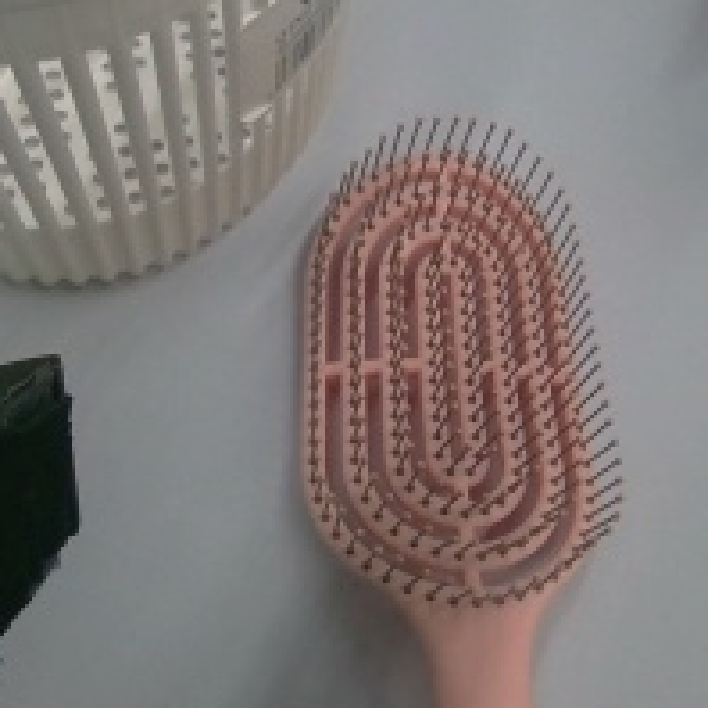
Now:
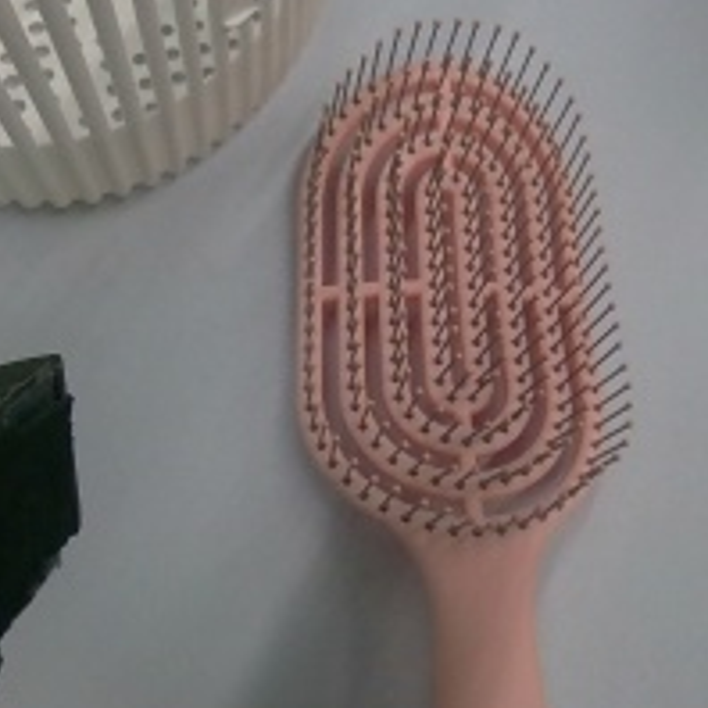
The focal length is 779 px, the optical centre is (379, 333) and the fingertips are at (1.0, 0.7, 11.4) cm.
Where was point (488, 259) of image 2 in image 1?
[484, 338]
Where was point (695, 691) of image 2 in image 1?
out of view
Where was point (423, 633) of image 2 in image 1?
[422, 701]
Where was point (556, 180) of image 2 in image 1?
[547, 265]
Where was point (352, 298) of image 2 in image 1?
[355, 375]
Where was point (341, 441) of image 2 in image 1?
[345, 513]
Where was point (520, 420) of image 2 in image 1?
[516, 493]
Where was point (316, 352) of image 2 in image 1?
[320, 426]
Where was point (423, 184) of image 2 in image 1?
[423, 267]
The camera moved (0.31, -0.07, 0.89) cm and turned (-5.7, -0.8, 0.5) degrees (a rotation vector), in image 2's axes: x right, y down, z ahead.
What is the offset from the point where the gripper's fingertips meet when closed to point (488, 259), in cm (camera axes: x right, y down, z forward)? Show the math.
Same point in image 1: (484, 338)
Lens distortion: small
With the camera's turn undone = (484, 338) rotated by (5.7, 0.8, -0.5) degrees = (495, 259)
Shift in x = 495 - 488 = 7 px, too small to triangulate
Depth by eye ≈ 19.1 cm
Right of the camera = (x - centre x) · depth / focal length = (488 - 379) · 19.1 / 779 = 2.7 cm
Down from the camera = (y - centre y) · depth / focal length = (259 - 333) · 19.1 / 779 = -1.8 cm
From the fingertips = (right, down, depth) - fingertips = (2.7, -1.8, 19.1) - (1.0, 0.7, 11.4) = (1.7, -2.5, 7.7) cm
Would closing now pinch that exact spot? no
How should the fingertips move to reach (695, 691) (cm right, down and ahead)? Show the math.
Same point in image 1: out of view, so can't triangulate
Depth by eye ≈ 17.1 cm
Right of the camera ≈ 7.0 cm
Down from the camera ≈ 8.0 cm
From the fingertips = (right, down, depth) - fingertips = (7.0, 8.0, 17.1) - (1.0, 0.7, 11.4) = (6.0, 7.3, 5.7) cm
Would closing now pinch that exact spot? no
